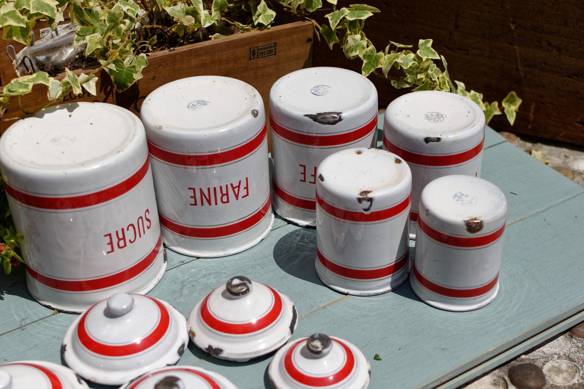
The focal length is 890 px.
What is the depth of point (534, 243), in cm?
106.0
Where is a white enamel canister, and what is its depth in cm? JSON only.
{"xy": [208, 165], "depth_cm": 96.7}
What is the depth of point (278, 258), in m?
1.047
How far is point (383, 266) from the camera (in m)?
0.972
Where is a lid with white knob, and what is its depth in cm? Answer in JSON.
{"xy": [125, 339], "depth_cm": 88.2}
